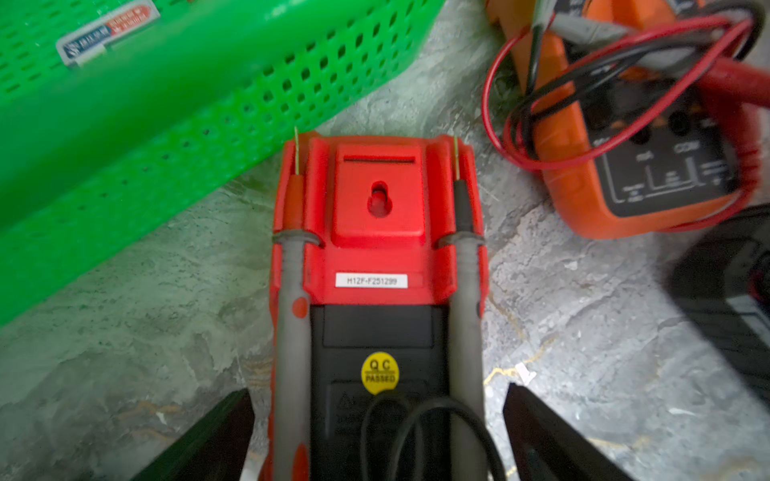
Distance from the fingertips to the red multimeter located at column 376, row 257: 2in.
